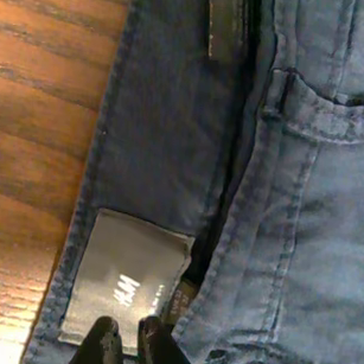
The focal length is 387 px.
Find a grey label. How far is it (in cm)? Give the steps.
Position in the image: (126, 276)
Edges: (78, 272), (165, 303)
Size in the image = sqrt((165 - 78)**2 + (303 - 272)**2) = 92 px
Actual size ~ 2.8 cm
Depth = focal length * actual size / size in the image = 387 * 2.8 / 92 = 11.8 cm
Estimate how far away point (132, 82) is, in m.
0.11
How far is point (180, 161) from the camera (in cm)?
11.5
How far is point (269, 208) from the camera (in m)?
0.12
